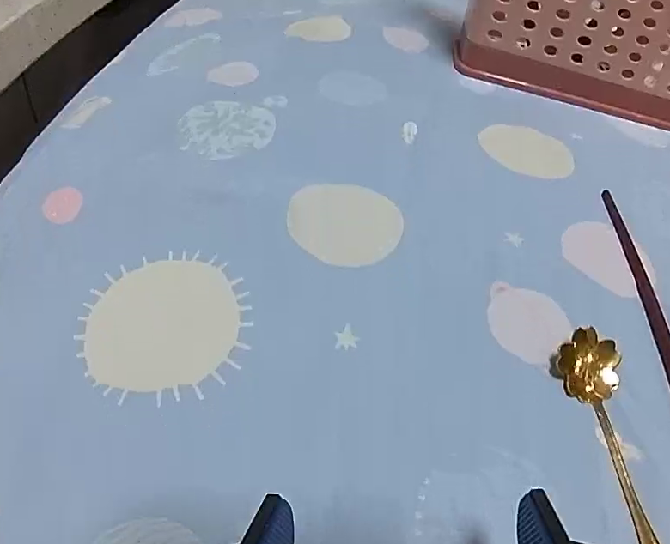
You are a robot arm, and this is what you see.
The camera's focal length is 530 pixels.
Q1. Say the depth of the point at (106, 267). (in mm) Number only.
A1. 205

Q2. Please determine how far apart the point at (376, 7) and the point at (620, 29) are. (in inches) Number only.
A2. 7.8

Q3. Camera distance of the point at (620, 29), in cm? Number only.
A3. 28.4

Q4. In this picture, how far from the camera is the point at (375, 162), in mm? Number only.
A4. 255

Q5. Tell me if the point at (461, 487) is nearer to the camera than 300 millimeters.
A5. yes

